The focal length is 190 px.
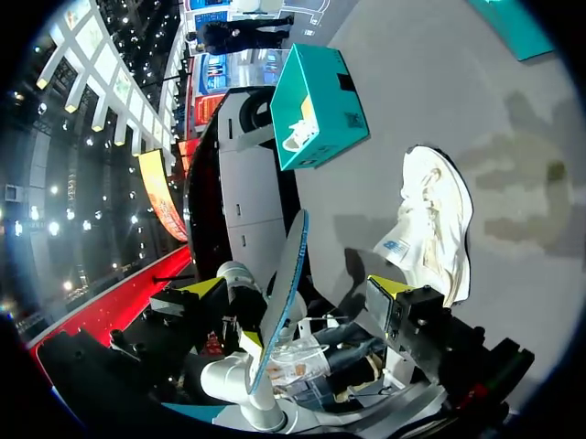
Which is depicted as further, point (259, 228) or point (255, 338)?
point (259, 228)

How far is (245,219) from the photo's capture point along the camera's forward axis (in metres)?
2.589

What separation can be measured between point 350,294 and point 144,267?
19.136 ft

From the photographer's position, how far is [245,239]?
2572 millimetres

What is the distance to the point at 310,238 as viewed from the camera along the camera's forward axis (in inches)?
38.18

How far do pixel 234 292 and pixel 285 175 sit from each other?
2.580m

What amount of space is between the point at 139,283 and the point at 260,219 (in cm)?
411.4

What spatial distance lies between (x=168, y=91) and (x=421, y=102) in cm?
793.4

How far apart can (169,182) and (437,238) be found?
6.134 meters

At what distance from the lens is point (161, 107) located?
481.9cm

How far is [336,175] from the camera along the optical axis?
62.6 cm

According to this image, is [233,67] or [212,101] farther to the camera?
[212,101]

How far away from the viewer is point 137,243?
156.03 inches

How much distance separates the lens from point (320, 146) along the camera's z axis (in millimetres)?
486

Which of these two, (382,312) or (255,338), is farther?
(255,338)

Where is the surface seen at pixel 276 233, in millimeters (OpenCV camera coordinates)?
(-300, 329, 2719)

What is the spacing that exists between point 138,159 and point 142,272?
3269 mm

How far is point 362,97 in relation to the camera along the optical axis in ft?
1.346

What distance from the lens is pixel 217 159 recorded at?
250.2cm

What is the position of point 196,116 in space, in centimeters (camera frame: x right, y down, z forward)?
(-335.7, -312.6, 529.1)

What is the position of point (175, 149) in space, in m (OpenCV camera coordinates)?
(-3.857, -1.928, 5.056)

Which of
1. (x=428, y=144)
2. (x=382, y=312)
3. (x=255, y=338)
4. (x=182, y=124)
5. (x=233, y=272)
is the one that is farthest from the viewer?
(x=182, y=124)

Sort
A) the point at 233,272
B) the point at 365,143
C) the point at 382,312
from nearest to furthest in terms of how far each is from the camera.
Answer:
1. the point at 382,312
2. the point at 233,272
3. the point at 365,143
